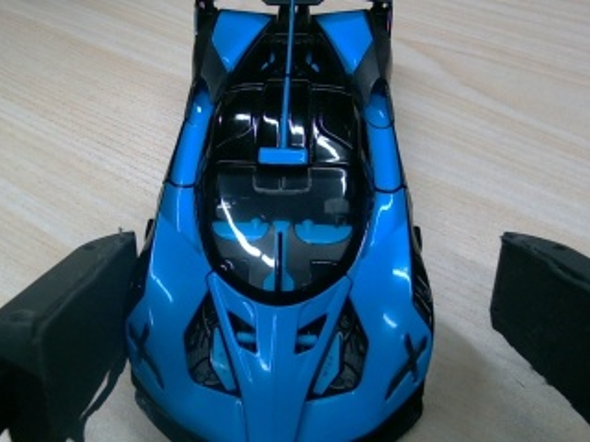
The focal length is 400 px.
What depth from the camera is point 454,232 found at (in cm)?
12.5

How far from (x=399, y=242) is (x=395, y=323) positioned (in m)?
0.019

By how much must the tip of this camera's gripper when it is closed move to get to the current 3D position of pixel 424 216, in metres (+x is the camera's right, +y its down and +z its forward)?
(0.036, -0.008, 0.016)

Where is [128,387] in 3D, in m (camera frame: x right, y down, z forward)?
(-0.043, 0.043, 0.100)

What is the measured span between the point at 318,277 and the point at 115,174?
86mm

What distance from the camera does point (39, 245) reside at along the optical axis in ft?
0.393

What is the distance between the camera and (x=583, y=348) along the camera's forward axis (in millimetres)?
67

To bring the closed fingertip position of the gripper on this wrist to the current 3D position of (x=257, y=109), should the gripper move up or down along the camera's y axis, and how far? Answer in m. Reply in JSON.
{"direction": "up", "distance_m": 0.035}

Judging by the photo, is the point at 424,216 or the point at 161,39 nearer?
the point at 424,216

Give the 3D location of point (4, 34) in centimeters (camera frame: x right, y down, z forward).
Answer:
(-13.5, -8.7, 18.0)

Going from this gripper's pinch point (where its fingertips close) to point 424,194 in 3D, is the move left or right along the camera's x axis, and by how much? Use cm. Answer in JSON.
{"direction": "right", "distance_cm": 3.8}

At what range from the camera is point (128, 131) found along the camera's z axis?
14.6cm

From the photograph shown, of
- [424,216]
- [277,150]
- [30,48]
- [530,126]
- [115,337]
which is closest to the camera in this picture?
[115,337]

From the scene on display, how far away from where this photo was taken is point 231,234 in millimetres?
94

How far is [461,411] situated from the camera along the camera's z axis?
98 mm

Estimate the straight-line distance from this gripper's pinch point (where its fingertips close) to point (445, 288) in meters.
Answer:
0.040

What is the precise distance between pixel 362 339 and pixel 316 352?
0.010 m

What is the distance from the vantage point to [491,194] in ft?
0.437

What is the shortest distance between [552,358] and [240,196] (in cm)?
7.1

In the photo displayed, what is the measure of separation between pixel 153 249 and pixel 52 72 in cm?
12.5

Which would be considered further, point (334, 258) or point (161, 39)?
point (161, 39)

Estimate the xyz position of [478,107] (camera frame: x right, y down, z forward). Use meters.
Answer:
(0.070, -0.044, 0.156)

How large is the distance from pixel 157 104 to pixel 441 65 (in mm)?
118

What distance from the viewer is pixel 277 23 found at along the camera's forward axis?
0.134 m

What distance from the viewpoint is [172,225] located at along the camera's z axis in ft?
0.317

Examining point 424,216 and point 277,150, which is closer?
point 277,150

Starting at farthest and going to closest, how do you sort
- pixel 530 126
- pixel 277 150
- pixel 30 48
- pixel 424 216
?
pixel 30 48
pixel 530 126
pixel 424 216
pixel 277 150
